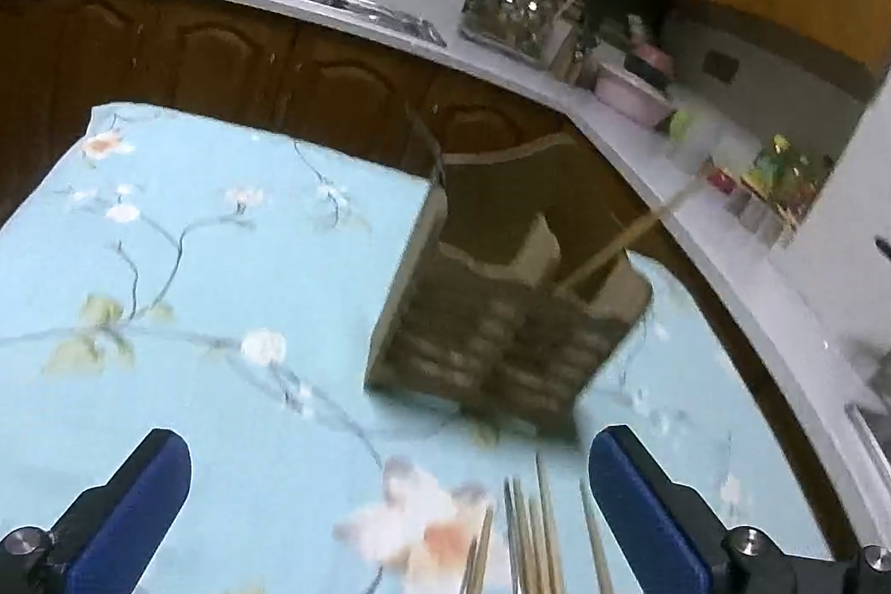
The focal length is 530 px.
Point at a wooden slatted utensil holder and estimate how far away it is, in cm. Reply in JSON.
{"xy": [479, 328], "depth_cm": 31.2}
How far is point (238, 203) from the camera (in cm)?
46.4
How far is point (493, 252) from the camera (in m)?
0.348
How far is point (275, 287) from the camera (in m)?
0.392
